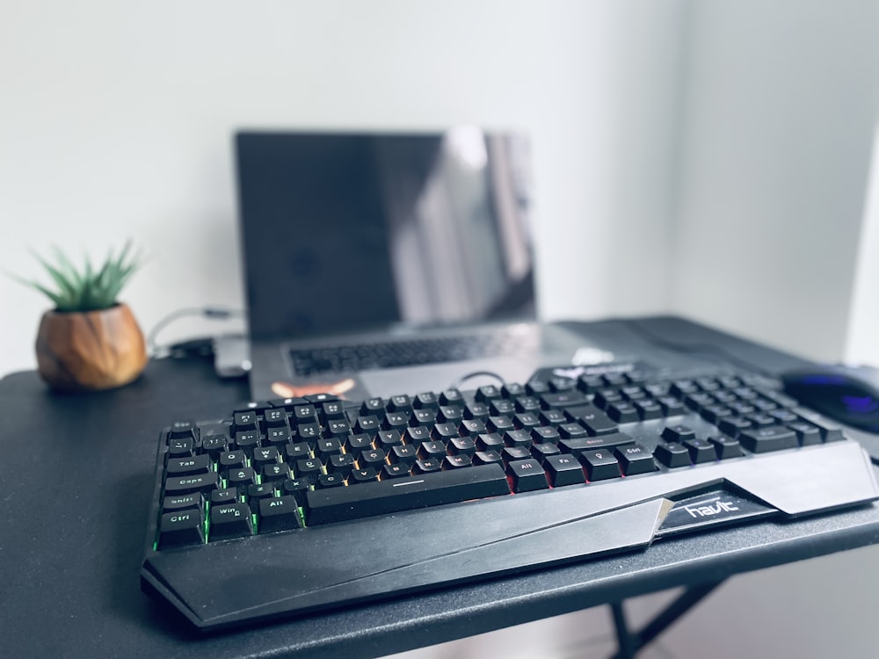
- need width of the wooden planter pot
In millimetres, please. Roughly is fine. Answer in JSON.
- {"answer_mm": 102}
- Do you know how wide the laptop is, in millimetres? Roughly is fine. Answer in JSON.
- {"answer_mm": 399}
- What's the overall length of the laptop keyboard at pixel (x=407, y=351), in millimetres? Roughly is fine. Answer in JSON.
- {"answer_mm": 262}
